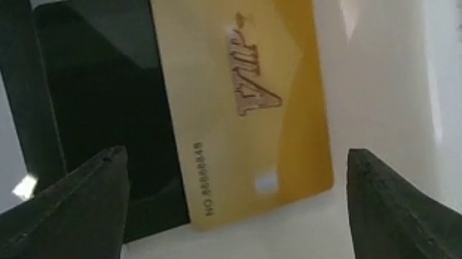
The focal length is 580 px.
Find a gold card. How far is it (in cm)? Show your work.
Pixel: (232, 8)
Endpoints: (168, 92), (320, 71)
Size in pixels = √((320 − 168)² + (92 − 71)²) = 153 px
True size ≈ 5.0 cm
Distance from the camera = focal length × true size ÷ size in pixels = 580 × 5.0 ÷ 153 = 19.0 cm
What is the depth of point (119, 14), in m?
0.17
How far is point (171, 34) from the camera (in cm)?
17.6
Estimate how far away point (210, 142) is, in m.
0.19
